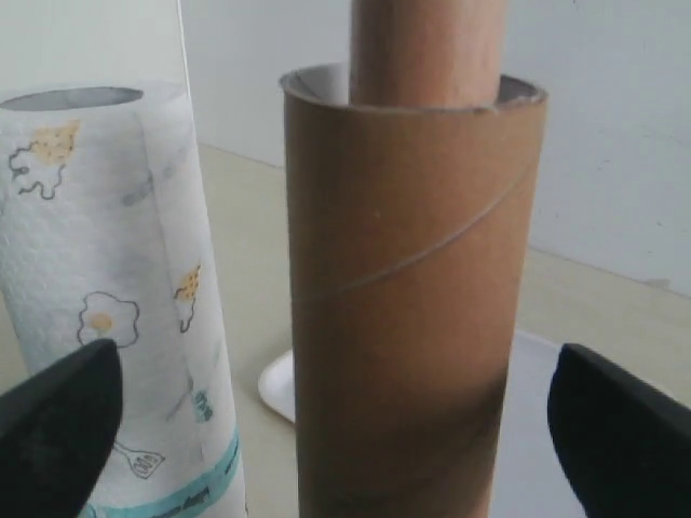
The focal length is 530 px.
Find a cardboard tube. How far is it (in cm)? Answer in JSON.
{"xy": [411, 200], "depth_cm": 8.5}
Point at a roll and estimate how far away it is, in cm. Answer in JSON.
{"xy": [106, 250], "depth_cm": 18.5}
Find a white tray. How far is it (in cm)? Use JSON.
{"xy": [531, 486], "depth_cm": 33.2}
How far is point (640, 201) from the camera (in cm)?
52.8
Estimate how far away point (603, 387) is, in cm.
10.1
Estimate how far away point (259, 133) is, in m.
0.899
